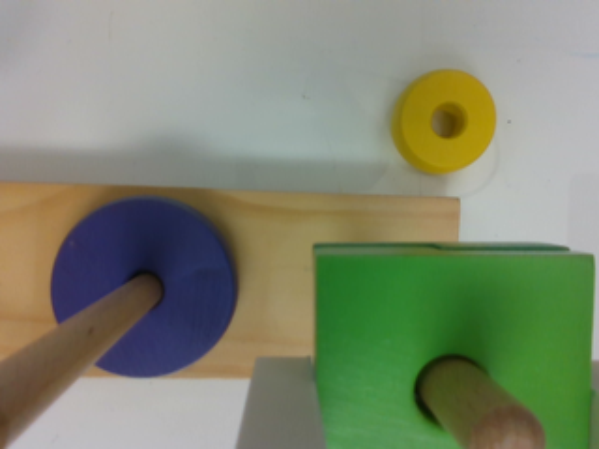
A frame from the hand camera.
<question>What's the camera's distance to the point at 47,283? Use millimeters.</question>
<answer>I'd say 254 millimeters.</answer>
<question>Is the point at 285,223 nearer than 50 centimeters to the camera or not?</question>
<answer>yes</answer>
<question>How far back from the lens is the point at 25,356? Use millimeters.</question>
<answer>Roughly 120 millimeters.</answer>
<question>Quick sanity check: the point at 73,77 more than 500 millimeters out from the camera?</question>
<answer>no</answer>
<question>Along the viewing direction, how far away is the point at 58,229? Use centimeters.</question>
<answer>It's roughly 25.2 centimeters from the lens.</answer>
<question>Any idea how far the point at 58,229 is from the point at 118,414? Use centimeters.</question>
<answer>The distance is about 9.5 centimeters.</answer>
